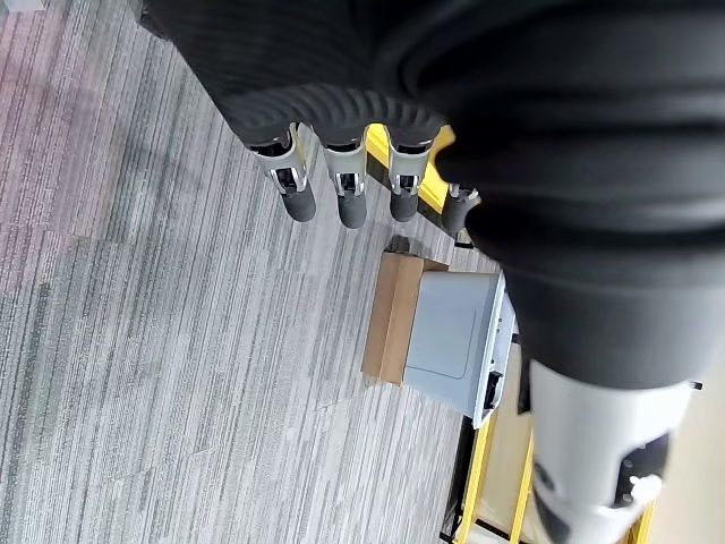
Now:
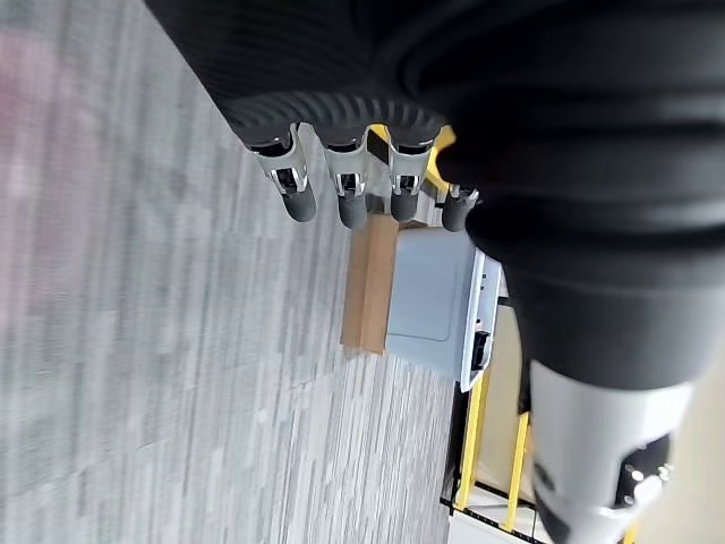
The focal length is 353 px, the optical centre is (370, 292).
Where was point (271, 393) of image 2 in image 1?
[299, 414]
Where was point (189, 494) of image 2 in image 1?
[224, 501]
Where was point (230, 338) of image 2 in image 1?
[272, 361]
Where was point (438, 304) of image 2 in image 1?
[456, 343]
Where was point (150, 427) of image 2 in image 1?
[201, 436]
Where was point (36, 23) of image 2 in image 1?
[164, 111]
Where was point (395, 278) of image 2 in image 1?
[417, 315]
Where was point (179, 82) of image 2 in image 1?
hidden
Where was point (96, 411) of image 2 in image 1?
[165, 419]
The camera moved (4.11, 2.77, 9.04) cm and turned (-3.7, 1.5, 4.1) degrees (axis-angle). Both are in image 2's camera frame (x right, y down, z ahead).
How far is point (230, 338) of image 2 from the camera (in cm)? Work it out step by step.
In image 1: (272, 361)
Lens distortion: small
With the camera's turn undone = (272, 361) rotated by (3.7, -1.5, -4.1) degrees = (267, 345)
Shift in x = 267 - 230 = 37 px
Pixels from centre = 267 - 370 = -103 px
Depth = (focal length * move right - pixels from centre * move ahead) / shift = (353 * 4.11 - (-103) * 9.04) / 37 = (1450.83 - (-931.12)) / 37 = 2381.95 / 37 = 64.4 cm
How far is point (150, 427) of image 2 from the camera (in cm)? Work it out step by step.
In image 1: (201, 436)
Lens distortion: small
With the camera's turn undone = (201, 436) rotated by (3.7, -1.5, -4.1) degrees = (204, 423)
Shift in x = 204 - 150 = 54 px
Pixels from centre = 204 - 370 = -166 px
Depth = (focal length * move right - pixels from centre * move ahead) / shift = (353 * 4.11 - (-166) * 9.04) / 54 = (1450.83 - (-1500.64)) / 54 = 2951.47 / 54 = 54.7 cm
